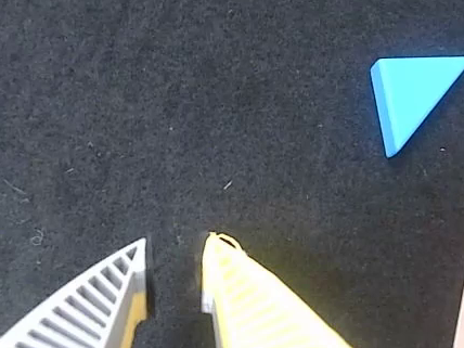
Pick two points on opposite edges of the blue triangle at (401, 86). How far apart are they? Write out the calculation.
Actual size ≈ 2.4 cm
Endpoints: (374, 64), (432, 110)
Size in the image = √((432 − 374)² + (110 − 64)²) = 74 px
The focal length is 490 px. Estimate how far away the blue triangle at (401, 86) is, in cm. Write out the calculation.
Distance = focal length × actual size ÷ size in the image = 490 × 2.4 ÷ 74 = 15.9 cm
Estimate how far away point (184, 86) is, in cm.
17.3
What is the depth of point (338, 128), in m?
0.170
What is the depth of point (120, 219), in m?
0.159
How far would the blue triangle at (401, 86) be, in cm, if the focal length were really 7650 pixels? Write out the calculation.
Distance = focal length × actual size ÷ size in the image = 7650 × 2.4 ÷ 74 = 248.1 cm
